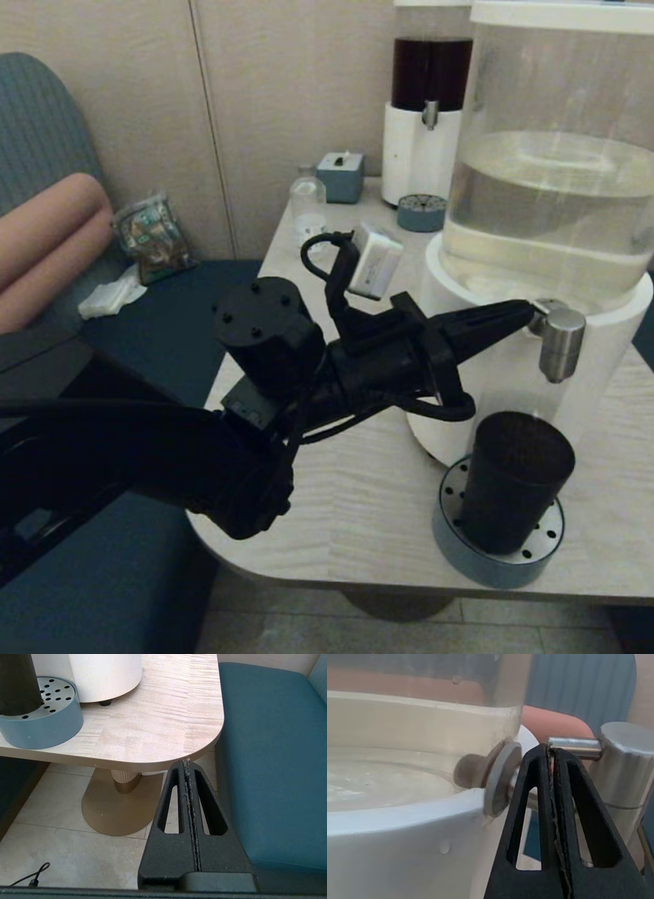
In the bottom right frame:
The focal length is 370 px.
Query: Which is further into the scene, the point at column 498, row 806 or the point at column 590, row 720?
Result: point at column 590, row 720
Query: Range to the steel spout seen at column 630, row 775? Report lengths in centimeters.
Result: 13.2
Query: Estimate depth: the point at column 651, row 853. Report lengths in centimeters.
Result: 81.9
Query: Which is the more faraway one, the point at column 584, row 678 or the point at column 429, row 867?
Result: point at column 584, row 678
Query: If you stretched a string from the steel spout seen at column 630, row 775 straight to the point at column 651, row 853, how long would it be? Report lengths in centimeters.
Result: 77.5
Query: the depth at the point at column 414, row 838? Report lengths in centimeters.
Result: 12.3
